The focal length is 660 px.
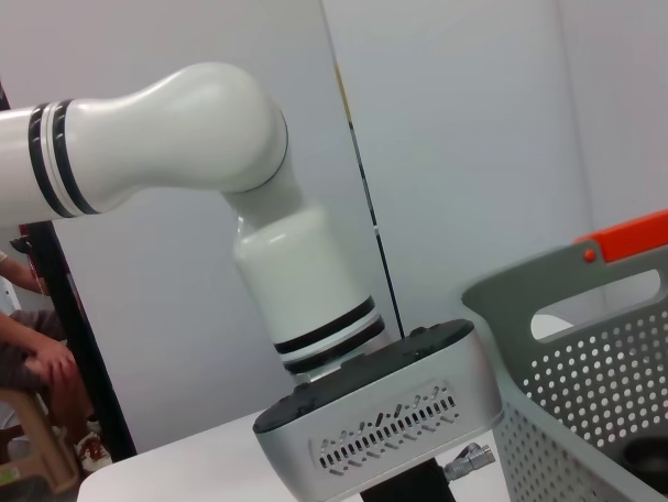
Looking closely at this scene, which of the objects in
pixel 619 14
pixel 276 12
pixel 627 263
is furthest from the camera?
pixel 276 12

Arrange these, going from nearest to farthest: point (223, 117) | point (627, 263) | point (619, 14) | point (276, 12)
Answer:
point (223, 117), point (627, 263), point (619, 14), point (276, 12)

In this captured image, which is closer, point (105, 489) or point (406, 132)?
point (105, 489)

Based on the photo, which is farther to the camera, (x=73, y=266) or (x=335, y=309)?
(x=73, y=266)

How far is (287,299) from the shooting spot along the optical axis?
35.9 centimetres

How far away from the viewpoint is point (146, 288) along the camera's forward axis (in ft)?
2.74

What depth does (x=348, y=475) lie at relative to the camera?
30.7 cm

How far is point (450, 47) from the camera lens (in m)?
0.81

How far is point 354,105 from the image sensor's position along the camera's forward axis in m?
0.83

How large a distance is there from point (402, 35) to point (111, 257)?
0.44 m

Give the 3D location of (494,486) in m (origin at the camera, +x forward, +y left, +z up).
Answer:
(0.534, -0.129, -0.188)

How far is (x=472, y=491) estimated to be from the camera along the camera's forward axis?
0.54 m

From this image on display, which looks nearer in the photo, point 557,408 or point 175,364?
point 557,408

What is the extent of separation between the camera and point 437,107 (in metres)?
0.83

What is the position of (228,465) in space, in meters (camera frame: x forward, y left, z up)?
(0.683, 0.107, -0.218)

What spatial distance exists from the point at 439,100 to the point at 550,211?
205mm

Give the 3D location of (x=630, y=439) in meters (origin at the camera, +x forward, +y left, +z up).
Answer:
(0.504, -0.224, -0.143)

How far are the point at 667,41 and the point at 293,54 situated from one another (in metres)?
0.41

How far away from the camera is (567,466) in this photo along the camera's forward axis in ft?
1.09

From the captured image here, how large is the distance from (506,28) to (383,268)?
13.09 inches

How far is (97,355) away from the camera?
870 millimetres

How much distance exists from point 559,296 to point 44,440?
1909 millimetres

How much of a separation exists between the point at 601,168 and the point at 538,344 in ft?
1.30
